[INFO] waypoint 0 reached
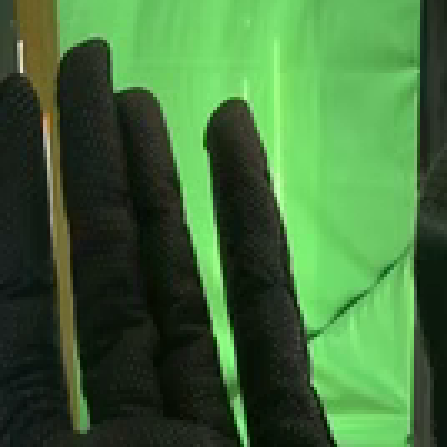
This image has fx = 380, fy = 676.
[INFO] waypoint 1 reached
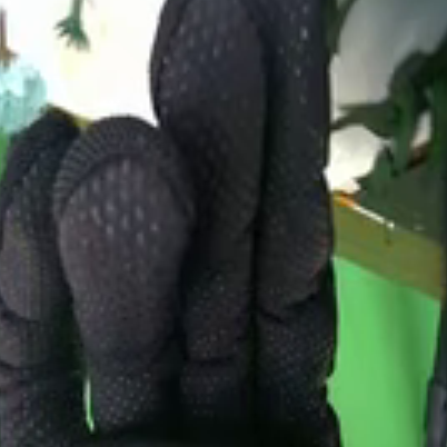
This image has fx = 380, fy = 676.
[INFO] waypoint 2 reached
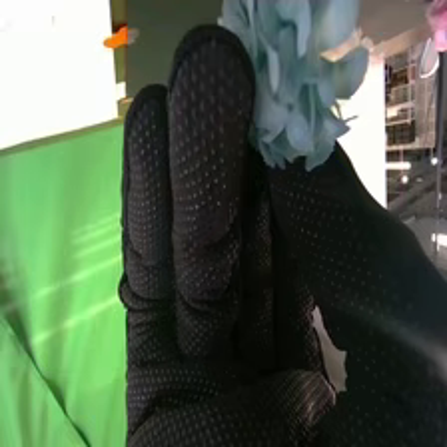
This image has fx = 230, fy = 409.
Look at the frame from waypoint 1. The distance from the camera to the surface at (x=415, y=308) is 1.20 m.
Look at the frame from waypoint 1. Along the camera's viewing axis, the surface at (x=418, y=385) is 1.21 m out.
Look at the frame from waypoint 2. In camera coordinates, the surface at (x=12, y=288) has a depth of 0.97 m.
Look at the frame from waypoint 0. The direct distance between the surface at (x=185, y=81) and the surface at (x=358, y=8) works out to 0.59 m.
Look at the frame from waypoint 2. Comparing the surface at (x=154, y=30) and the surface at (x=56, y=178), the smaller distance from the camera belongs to the surface at (x=154, y=30).
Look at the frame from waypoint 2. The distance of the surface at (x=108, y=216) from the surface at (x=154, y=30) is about 1.07 m.
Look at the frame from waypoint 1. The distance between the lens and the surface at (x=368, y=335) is 1.17 m.
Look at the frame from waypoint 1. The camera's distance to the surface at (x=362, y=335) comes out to 1.17 m.
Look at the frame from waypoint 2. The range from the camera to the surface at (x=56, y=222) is 1.00 m.
